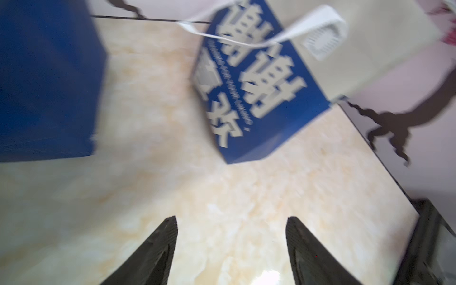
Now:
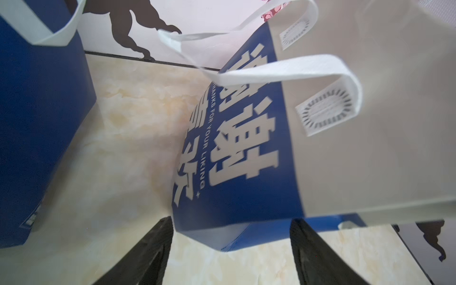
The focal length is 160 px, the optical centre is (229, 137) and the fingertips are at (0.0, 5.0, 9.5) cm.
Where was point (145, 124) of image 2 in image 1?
[152, 74]
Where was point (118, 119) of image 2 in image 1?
[129, 72]
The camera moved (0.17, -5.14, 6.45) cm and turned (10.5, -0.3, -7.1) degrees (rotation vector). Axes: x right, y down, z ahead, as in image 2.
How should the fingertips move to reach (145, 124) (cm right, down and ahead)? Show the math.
Match in image 1: (152, 74)
Lens distortion: small, but non-square pixels can throw off triangulation
Depth by eye ≈ 26.4 cm
Right of the camera ≈ -13.8 cm
Down from the camera ≈ -2.0 cm
From the fingertips = (right, down, depth) - fingertips = (-13.8, -2.0, 26.4) - (0.0, 5.0, 9.5) = (-13.8, -7.0, 16.9) cm
If I closed now, would that point be between the fingertips? no
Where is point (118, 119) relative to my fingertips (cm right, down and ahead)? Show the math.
Match in image 1: (129, 72)
Lens distortion: small, but non-square pixels can throw off triangulation
Depth by eye ≈ 24.9 cm
Right of the camera ≈ -17.4 cm
Down from the camera ≈ -2.6 cm
From the fingertips = (right, down, depth) - fingertips = (-17.4, -2.6, 24.9) - (0.0, 5.0, 9.5) = (-17.4, -7.6, 15.4) cm
If I closed now, would that point be between the fingertips? no
